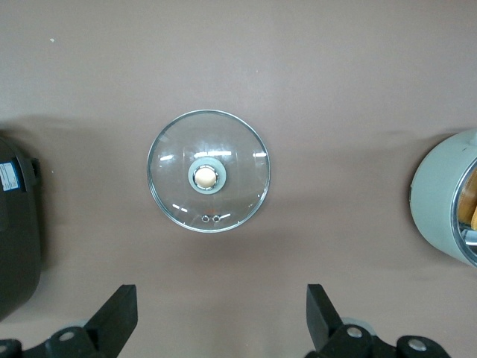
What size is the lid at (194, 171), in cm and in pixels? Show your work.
Real span ≈ 23.8 cm
Edge pixels: (147, 171), (269, 171)
Span in the image = 269 − 147 = 122 px
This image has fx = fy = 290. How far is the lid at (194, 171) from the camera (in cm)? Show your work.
Distance = focal length × real span / span in the image = 290 × 23.8 / 122 = 56.6 cm
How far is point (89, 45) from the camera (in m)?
0.532
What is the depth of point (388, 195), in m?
0.573
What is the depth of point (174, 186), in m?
0.572
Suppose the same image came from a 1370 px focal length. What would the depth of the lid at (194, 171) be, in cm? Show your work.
Distance = focal length × real span / span in the image = 1370 × 23.8 / 122 = 267.3 cm
